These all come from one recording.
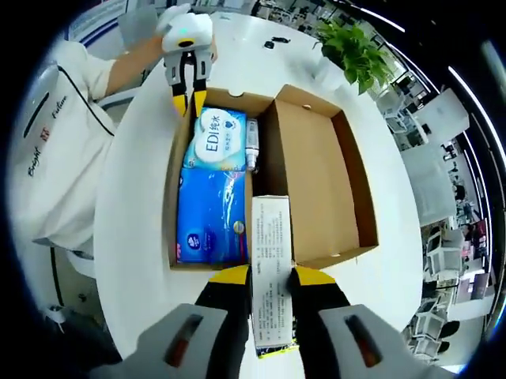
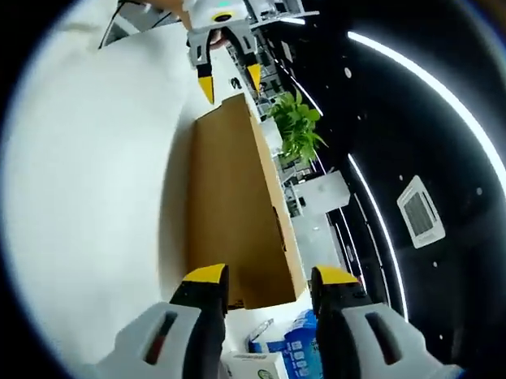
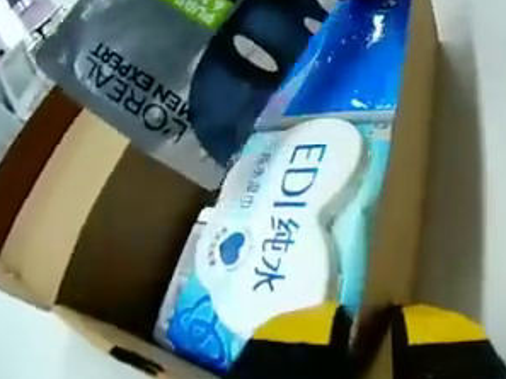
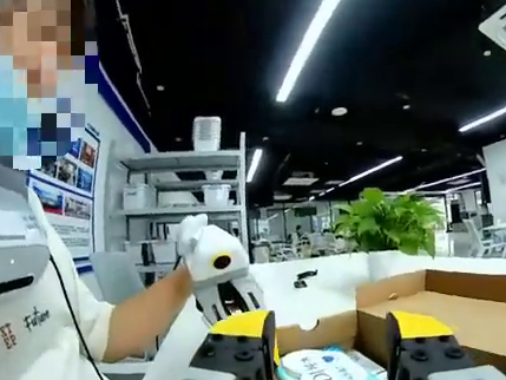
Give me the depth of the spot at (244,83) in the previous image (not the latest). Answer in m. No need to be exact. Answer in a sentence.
The distance from the camera to the spot at (244,83) in the previous image (not the latest) is 0.17 m.
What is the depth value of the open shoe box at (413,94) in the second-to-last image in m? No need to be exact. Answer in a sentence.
From where the picture was taken, the open shoe box at (413,94) in the second-to-last image is about 0.17 m away.
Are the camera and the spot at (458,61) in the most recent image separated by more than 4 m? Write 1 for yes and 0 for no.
0
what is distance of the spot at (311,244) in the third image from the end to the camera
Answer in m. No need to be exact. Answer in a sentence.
The distance between the lens and the spot at (311,244) in the third image from the end is 1.08 m.
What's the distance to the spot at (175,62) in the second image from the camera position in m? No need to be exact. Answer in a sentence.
The estimated depth of the spot at (175,62) in the second image from the camera is 0.25 m.
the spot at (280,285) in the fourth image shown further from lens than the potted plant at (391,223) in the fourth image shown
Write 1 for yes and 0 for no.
1
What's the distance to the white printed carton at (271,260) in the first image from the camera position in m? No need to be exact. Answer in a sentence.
The depth at the white printed carton at (271,260) in the first image is 0.10 m.
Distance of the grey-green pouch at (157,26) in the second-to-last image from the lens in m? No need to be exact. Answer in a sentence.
The range from the camera to the grey-green pouch at (157,26) in the second-to-last image is 0.16 m.
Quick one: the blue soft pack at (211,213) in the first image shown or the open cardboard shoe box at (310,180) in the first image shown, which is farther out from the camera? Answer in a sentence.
Checking the open cardboard shoe box at (310,180) in the first image shown against the blue soft pack at (211,213) in the first image shown, the farther from the camera turns out to be the open cardboard shoe box.
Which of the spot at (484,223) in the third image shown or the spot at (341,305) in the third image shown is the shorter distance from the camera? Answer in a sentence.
Looking at the spot at (484,223) in the third image shown and the spot at (341,305) in the third image shown, the camera sits closer to the spot at (341,305) in the third image shown.
